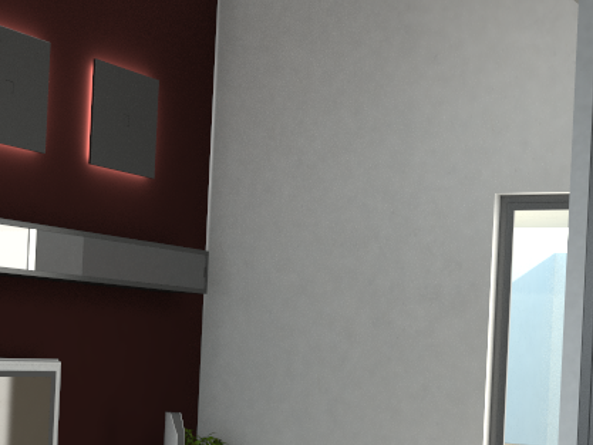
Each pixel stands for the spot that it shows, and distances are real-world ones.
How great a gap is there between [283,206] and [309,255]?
0.41 m

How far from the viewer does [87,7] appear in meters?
8.24

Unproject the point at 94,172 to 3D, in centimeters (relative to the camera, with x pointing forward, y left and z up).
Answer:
(826, 131, 32)

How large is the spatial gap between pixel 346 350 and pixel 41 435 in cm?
225

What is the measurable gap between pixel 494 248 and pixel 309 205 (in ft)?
4.66

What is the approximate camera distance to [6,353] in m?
7.52

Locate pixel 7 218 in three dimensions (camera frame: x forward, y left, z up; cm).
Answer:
(756, 172, 2)

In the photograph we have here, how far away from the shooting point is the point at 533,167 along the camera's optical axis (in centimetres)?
814

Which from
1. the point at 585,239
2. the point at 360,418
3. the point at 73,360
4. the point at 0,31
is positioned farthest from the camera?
the point at 360,418

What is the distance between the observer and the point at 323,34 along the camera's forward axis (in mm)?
9036

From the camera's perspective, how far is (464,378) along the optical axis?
323 inches

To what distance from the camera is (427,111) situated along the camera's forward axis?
8565 millimetres

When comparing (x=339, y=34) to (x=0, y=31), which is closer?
(x=0, y=31)

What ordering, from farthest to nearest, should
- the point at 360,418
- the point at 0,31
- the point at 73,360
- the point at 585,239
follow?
1. the point at 360,418
2. the point at 73,360
3. the point at 0,31
4. the point at 585,239

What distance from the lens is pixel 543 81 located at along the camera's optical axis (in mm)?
8175

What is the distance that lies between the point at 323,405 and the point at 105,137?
92.7 inches

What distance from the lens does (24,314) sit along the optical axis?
7.66m

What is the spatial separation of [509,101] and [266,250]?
2.04 meters

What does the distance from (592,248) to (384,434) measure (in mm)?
5399

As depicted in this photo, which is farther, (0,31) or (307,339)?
(307,339)

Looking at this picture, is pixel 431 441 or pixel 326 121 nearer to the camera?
pixel 431 441

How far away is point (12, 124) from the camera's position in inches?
297

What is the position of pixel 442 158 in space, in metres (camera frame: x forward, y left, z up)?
(8.46, -0.98, 0.42)
